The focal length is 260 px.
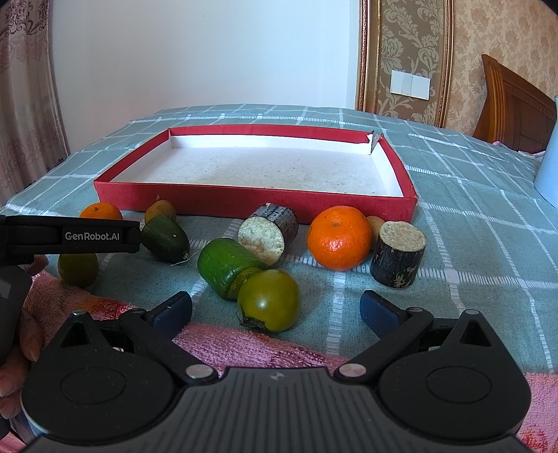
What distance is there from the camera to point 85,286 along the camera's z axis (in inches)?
6.13

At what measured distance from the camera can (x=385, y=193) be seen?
26.7 centimetres

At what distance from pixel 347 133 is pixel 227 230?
0.24 metres

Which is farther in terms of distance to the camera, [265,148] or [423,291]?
[265,148]

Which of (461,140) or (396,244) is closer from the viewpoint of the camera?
(396,244)

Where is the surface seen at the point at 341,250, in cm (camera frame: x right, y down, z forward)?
(4.1, 1.1, 16.2)

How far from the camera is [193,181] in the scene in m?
0.28

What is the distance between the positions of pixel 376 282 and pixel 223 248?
105mm

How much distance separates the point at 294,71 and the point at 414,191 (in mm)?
810

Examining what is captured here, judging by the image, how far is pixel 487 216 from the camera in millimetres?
240

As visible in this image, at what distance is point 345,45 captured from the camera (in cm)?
74.6

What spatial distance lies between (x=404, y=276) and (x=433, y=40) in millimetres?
1026

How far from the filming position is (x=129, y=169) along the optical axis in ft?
0.94

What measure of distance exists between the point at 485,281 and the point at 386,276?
0.10m

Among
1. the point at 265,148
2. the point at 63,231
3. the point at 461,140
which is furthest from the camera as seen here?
the point at 461,140

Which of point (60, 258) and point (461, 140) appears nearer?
point (60, 258)

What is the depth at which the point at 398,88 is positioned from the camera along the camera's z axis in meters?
0.77

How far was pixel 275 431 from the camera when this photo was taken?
0.126ft

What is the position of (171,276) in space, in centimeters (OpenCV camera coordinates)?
(-7.5, 3.1, 17.3)

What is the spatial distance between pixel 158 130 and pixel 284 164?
0.35m

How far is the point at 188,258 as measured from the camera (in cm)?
18.4

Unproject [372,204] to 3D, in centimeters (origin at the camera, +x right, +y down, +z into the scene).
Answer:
(7.6, -2.3, 19.6)

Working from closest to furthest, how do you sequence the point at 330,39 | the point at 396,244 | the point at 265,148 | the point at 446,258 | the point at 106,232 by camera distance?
the point at 106,232 → the point at 396,244 → the point at 446,258 → the point at 265,148 → the point at 330,39
